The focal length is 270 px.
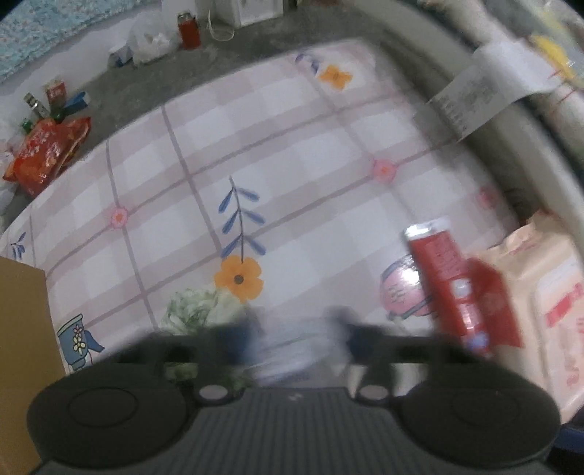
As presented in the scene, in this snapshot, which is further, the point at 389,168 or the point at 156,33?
the point at 156,33

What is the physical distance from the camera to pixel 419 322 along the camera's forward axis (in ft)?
0.582

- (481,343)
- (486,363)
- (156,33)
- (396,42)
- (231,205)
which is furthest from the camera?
(156,33)

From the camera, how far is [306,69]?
240 mm

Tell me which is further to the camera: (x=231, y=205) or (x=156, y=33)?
(x=156, y=33)

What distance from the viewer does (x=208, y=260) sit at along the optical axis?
0.195 meters

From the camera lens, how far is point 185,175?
214mm

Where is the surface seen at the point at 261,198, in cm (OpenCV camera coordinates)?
(-2.5, -3.8, 20.7)

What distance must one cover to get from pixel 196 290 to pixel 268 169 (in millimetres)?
110

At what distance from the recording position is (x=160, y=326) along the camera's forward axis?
0.180 meters

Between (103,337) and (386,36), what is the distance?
0.432 m

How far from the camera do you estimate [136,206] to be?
8.16 inches

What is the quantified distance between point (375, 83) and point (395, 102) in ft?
0.102

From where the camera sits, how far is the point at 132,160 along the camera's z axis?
219 millimetres

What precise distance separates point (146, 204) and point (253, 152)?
10.2 cm

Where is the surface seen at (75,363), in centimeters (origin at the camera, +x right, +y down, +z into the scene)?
(-19.6, 10.3, 16.9)

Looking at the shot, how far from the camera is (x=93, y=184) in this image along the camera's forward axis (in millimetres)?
216
